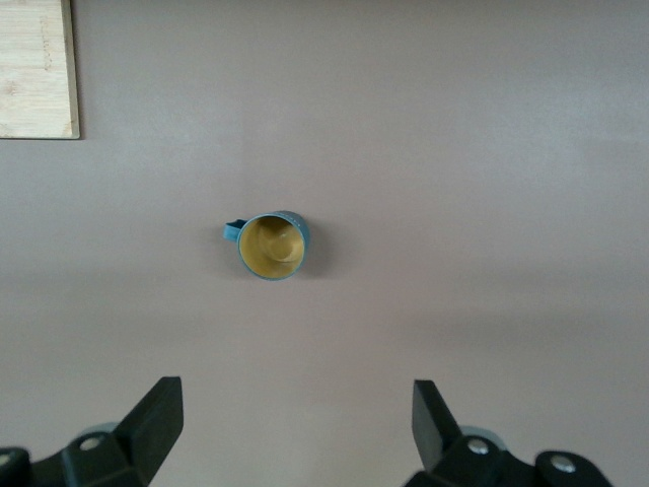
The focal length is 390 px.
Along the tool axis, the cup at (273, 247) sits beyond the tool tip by 39.9 cm.
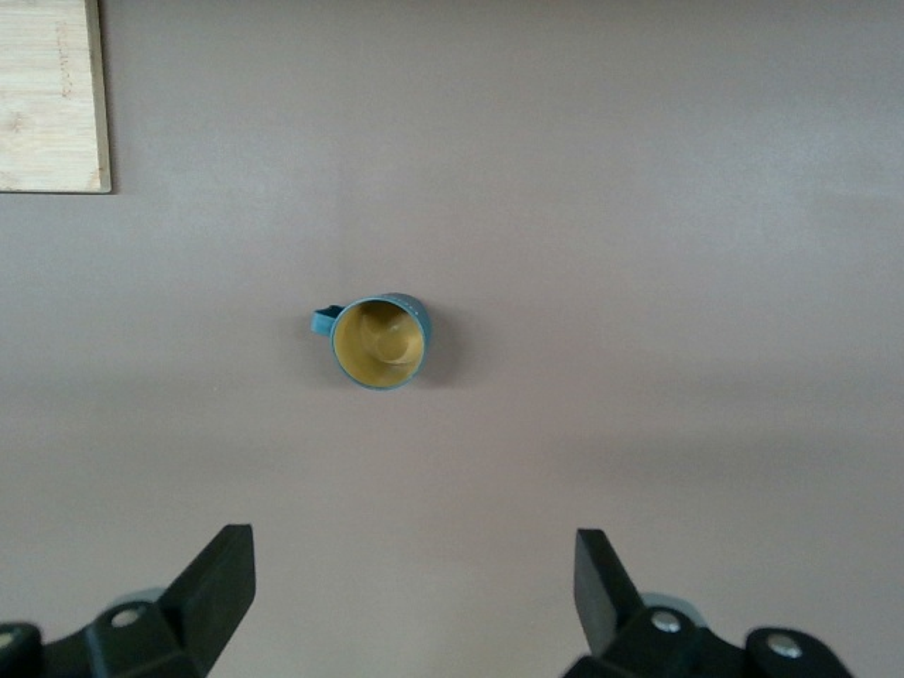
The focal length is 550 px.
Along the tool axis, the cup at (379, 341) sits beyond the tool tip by 39.9 cm.
